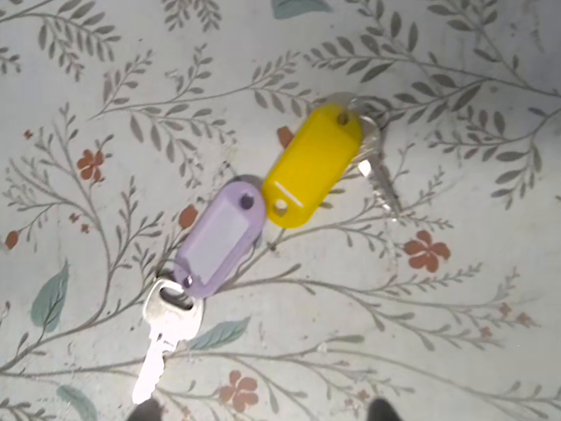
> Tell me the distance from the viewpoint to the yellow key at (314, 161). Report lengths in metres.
About 0.175 m.
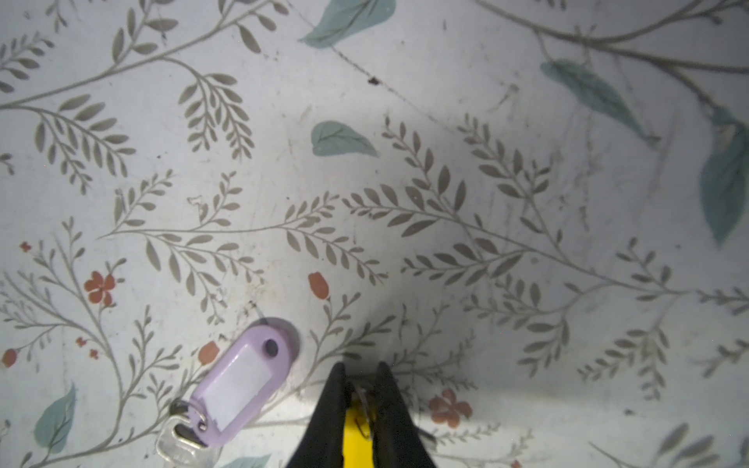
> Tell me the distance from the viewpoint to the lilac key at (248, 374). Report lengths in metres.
About 0.095 m.
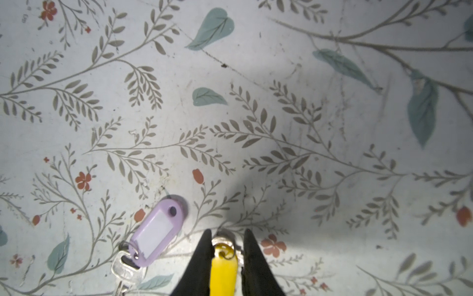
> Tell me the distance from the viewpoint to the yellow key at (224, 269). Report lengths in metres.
About 0.105 m.
